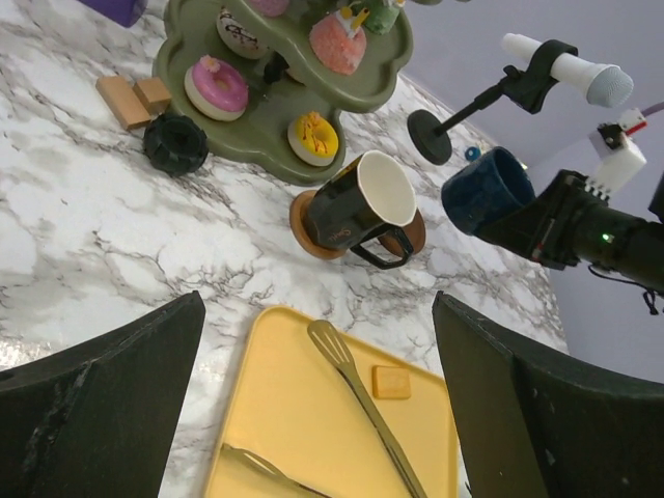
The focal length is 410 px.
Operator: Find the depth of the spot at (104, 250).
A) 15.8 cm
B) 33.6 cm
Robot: B
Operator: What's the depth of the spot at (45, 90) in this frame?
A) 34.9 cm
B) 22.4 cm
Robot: A
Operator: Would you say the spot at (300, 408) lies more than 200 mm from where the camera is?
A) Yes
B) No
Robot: A
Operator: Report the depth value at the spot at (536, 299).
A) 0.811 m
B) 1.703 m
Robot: A
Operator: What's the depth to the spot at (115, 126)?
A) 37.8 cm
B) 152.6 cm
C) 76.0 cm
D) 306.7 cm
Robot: A
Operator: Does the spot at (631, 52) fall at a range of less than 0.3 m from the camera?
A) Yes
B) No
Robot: B
